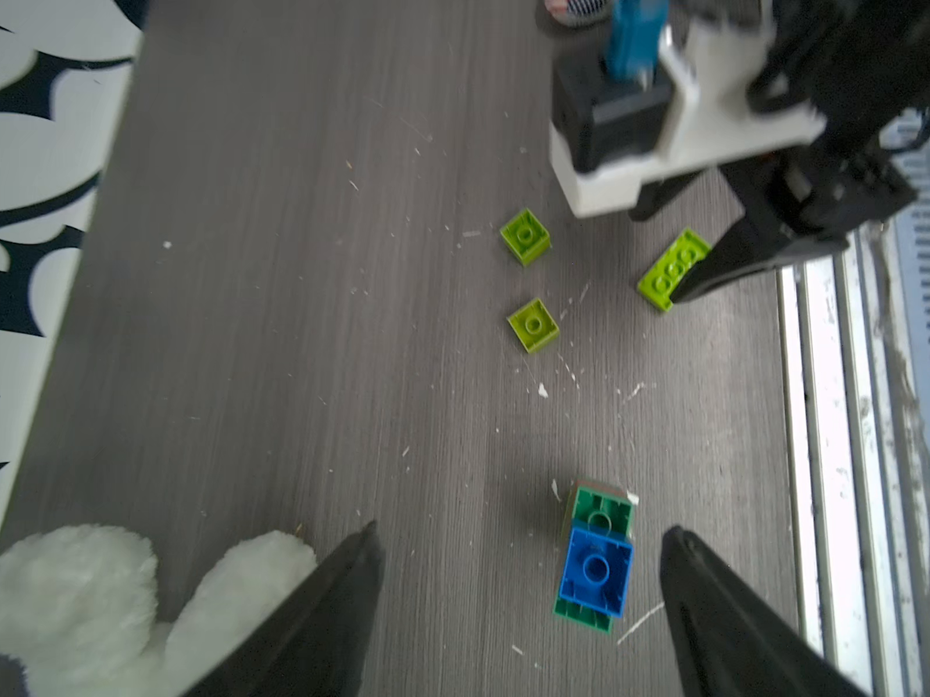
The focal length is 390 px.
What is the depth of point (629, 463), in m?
0.313
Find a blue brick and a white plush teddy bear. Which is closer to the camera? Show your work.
Blue brick: pixel (601, 553), depth ≈ 20.1 cm
White plush teddy bear: pixel (58, 608), depth ≈ 22.6 cm
Depths: 20.1 < 22.6
Answer: blue brick
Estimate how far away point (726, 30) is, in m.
0.119
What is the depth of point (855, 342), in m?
0.307
